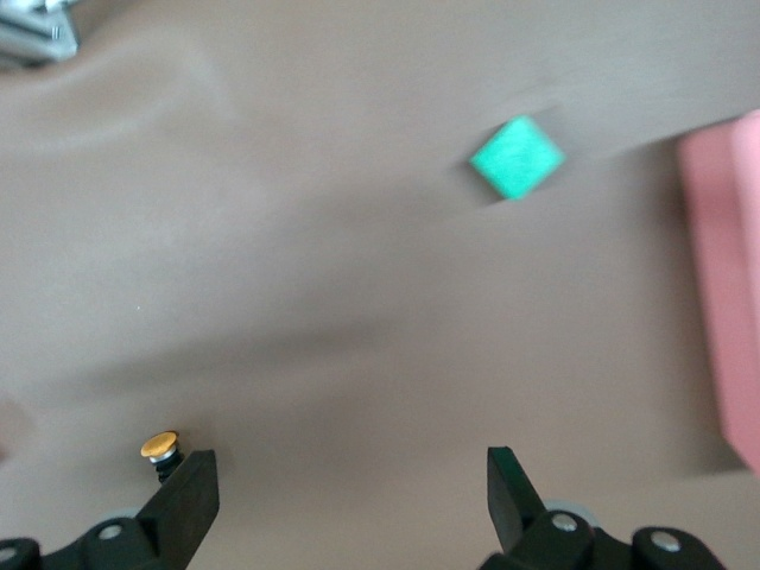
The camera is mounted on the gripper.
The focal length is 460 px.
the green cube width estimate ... 0.055 meters
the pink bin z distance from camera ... 0.343 meters
